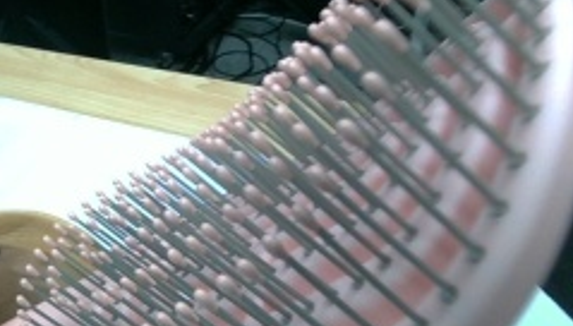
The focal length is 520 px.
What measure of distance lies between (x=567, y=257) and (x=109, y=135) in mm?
297

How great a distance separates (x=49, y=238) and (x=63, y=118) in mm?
195

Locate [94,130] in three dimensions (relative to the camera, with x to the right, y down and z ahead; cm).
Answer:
(-13.0, -2.2, 33.8)

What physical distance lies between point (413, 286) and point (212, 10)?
5.611ft

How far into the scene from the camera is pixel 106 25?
132.1 cm

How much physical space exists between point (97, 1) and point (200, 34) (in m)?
0.39

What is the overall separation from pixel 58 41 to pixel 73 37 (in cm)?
4.3

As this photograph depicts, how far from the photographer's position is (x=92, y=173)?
30.7cm

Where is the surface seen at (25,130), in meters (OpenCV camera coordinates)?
(-0.181, -0.022, 0.337)

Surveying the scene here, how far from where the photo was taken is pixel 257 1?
1.88 m

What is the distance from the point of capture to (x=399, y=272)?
67 mm

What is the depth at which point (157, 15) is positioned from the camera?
1458 mm

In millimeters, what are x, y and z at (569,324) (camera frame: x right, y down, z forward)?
(116, 67, 244)

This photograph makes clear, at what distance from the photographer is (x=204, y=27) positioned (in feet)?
5.33

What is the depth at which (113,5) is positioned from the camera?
1312 mm

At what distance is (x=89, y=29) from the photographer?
53.05 inches

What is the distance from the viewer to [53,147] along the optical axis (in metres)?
0.33

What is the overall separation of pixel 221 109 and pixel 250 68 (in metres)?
1.30
